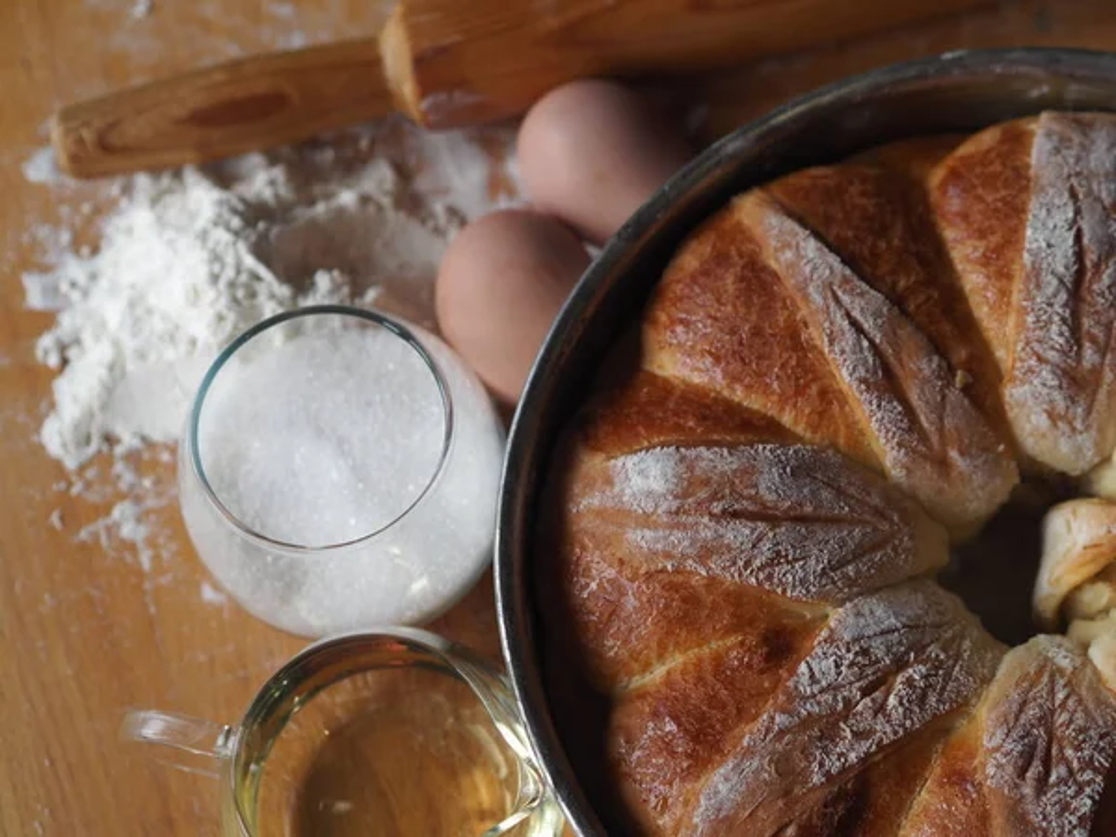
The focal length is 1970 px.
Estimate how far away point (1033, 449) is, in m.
0.550
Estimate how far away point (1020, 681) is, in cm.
53.1
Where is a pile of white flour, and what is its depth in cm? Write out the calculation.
Pixel: (231, 276)
Endpoints: (53, 384), (491, 138)
Apparent span = √((491 − 53)² + (384 − 138)²) = 502 px
Real span ≈ 17.0 cm
Depth = focal length × real span ÷ apparent span = 1970 × 17.0 ÷ 502 = 66.7 cm
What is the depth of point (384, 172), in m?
0.674
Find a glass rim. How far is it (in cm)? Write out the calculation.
Pixel: (268, 326)
Endpoints: (198, 480), (436, 363)
Apparent span = √((436 − 198)² + (480 − 363)²) = 265 px
Real span ≈ 8.1 cm
Depth = focal length × real span ÷ apparent span = 1970 × 8.1 ÷ 265 = 60.2 cm
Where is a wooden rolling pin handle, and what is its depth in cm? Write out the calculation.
Pixel: (224, 110)
Endpoints: (56, 147), (380, 77)
Apparent span = √((380 − 56)² + (147 − 77)²) = 331 px
Real span ≈ 11.1 cm
Depth = focal length × real span ÷ apparent span = 1970 × 11.1 ÷ 331 = 66.1 cm
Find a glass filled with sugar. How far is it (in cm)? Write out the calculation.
Pixel: (343, 473)
Endpoints: (257, 328), (425, 618)
Apparent span = √((425 − 257)² + (618 − 328)²) = 335 px
Real span ≈ 10.3 cm
Depth = focal length × real span ÷ apparent span = 1970 × 10.3 ÷ 335 = 60.6 cm
